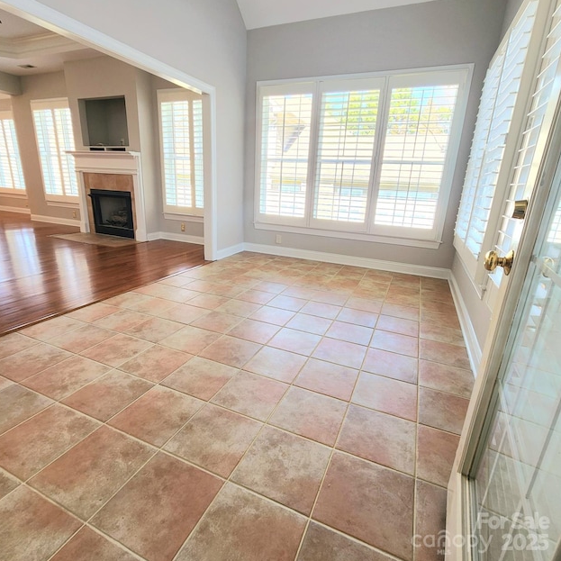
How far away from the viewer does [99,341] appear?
7.19 feet

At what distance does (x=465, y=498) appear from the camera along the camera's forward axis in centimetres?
100

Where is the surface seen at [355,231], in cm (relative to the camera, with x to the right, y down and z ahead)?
(105, -68, 427)

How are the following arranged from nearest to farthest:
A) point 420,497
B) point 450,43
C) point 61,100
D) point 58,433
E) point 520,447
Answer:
point 520,447 → point 420,497 → point 58,433 → point 450,43 → point 61,100

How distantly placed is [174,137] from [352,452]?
5.27 m

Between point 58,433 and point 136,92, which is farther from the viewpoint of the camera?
point 136,92

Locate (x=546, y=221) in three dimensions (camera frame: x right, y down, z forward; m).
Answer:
(0.66, -0.15, 0.76)

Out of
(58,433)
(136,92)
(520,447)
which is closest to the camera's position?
(520,447)

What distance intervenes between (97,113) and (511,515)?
290 inches

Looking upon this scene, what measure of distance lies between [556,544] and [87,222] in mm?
6963

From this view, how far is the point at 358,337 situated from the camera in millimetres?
2430

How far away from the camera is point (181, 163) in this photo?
202 inches

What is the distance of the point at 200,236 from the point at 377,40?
3772 mm

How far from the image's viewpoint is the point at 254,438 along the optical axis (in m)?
1.43

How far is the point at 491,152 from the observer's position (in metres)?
2.32

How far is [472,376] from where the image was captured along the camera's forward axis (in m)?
1.96

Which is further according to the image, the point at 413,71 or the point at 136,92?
the point at 136,92

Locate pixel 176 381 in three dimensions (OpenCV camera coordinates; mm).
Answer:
(-610, 593, 1813)

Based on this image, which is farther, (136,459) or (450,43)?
(450,43)

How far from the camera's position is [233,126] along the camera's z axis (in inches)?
170

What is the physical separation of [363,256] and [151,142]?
405cm

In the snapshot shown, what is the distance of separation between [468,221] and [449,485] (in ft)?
7.79

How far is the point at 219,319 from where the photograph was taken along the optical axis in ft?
8.63
